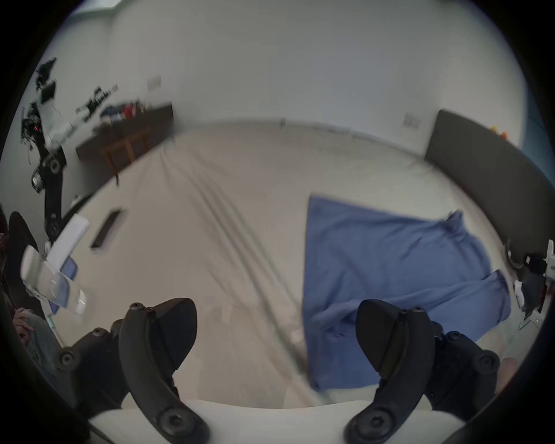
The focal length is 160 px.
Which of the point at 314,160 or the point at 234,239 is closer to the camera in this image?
the point at 234,239

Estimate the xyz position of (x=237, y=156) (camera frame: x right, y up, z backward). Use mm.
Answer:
(-151, 248, -569)

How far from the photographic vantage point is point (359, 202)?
15.61 inches

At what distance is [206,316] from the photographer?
0.627ft

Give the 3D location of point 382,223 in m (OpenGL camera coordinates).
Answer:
(0.252, -0.001, -0.344)

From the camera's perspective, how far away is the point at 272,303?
21.2 centimetres

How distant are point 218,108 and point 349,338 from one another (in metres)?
1.46

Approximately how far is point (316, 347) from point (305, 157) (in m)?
0.58

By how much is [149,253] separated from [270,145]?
1.997 ft

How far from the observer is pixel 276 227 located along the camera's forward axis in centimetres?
31.8

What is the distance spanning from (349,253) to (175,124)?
1628 mm

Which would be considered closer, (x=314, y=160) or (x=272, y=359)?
(x=272, y=359)

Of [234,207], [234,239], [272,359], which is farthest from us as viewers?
[234,207]

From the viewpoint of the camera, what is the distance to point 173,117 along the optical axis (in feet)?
3.46

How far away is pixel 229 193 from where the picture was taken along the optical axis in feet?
1.28

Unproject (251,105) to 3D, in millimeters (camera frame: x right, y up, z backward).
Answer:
(-198, 866, -1008)

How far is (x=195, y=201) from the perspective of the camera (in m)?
0.37

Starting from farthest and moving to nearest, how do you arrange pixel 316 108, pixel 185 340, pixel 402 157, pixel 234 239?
pixel 316 108 → pixel 402 157 → pixel 234 239 → pixel 185 340

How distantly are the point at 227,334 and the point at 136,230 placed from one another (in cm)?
31.2

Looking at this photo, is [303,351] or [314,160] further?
[314,160]

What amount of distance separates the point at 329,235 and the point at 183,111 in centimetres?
150.0

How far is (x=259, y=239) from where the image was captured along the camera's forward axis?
0.29 m

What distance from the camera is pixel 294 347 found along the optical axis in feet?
0.55
